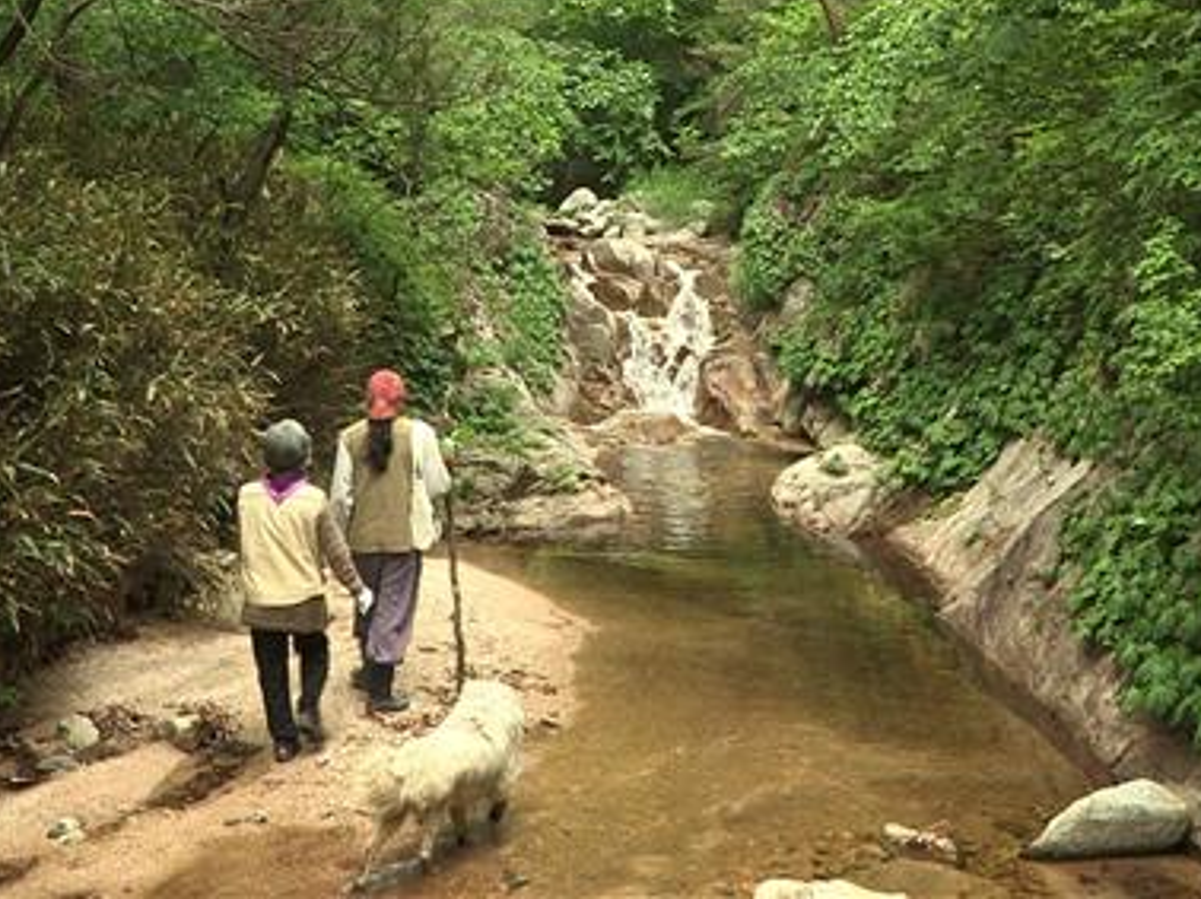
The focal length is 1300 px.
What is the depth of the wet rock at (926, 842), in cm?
626.6
